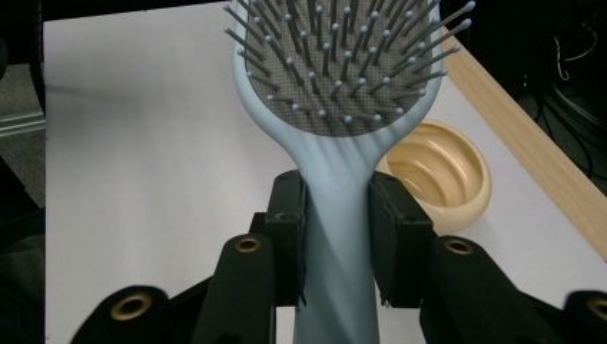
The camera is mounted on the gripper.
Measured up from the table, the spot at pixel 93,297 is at 0.0 cm.
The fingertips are 19.2 cm off the table.
